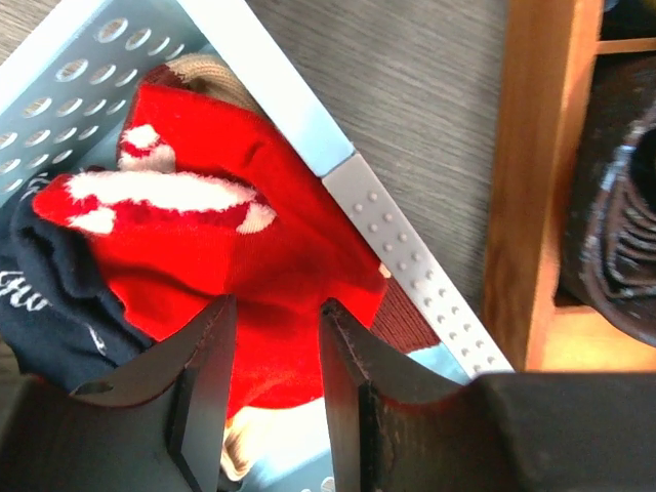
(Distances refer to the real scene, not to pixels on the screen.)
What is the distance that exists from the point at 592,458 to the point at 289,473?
23.1cm

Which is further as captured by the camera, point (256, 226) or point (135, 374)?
point (256, 226)

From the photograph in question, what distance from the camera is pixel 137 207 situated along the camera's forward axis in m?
0.123

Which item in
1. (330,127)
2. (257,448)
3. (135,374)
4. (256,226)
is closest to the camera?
(135,374)

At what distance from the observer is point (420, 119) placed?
0.184 m

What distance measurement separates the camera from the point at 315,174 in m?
0.107

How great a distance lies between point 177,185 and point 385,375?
3.15 inches

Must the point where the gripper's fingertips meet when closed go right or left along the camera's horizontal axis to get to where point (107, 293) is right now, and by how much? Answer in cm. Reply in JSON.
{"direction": "left", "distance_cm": 5.5}

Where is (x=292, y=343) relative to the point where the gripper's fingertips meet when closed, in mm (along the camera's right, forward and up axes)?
(5, 12, -16)

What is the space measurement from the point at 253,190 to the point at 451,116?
97 millimetres

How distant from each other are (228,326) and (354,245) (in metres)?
0.043

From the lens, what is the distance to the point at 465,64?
0.582ft

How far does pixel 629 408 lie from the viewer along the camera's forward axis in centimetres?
3.5

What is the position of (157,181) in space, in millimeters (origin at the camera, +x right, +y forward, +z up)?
(-49, 123, 18)

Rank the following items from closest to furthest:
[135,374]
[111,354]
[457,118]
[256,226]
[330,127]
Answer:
[135,374] < [330,127] < [256,226] < [111,354] < [457,118]

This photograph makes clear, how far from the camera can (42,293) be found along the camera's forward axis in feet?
0.446

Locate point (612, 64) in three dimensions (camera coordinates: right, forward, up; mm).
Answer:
(81, 136, 52)

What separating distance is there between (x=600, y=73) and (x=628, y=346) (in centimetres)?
14.1

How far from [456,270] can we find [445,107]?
72mm

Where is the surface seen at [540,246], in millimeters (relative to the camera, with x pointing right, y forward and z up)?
(69, 153, 0)

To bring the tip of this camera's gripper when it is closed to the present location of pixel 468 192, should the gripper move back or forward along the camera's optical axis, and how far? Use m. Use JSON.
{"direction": "forward", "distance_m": 0.047}

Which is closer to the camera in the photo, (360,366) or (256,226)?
(360,366)

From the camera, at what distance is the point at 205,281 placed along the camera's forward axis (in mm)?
141

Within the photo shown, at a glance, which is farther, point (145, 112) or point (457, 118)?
point (457, 118)

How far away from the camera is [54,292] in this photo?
5.28 inches

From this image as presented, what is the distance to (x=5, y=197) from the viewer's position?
5.94 inches

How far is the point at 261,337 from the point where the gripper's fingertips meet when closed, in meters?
0.015
